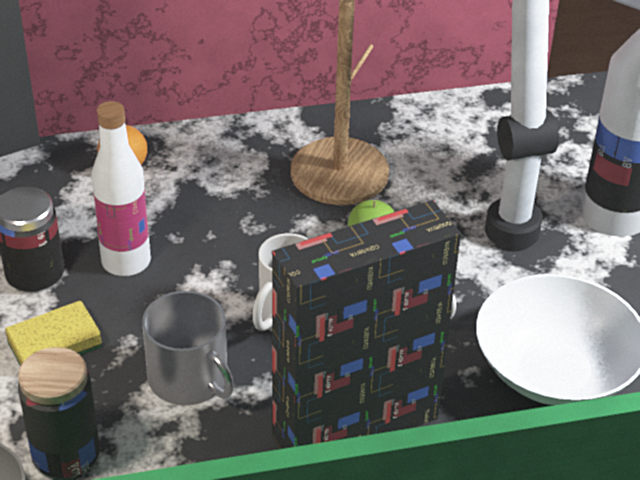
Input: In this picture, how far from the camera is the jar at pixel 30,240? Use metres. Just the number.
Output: 1.56
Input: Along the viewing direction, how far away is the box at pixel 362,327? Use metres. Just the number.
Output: 1.33
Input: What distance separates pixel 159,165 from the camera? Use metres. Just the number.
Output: 1.80
